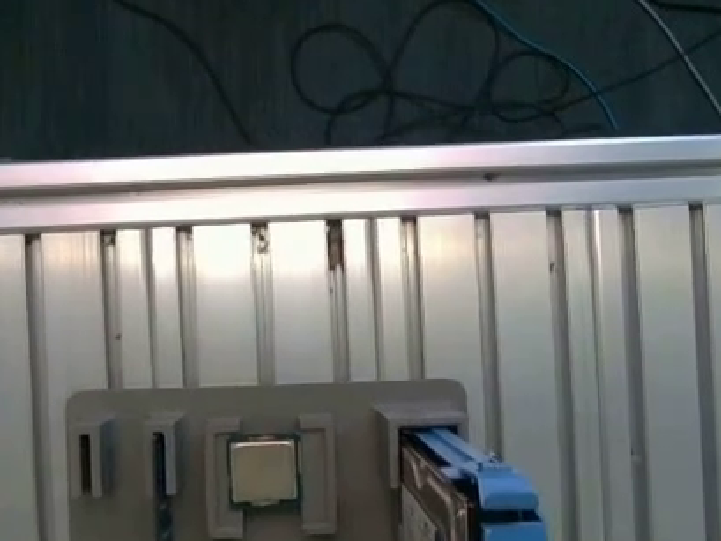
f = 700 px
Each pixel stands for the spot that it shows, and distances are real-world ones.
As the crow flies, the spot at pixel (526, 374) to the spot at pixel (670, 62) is 113.0 cm.
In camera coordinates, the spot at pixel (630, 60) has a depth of 130.7 cm.
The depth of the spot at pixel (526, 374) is 37.9 cm.
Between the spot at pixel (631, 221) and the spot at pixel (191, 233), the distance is 24.0 cm.
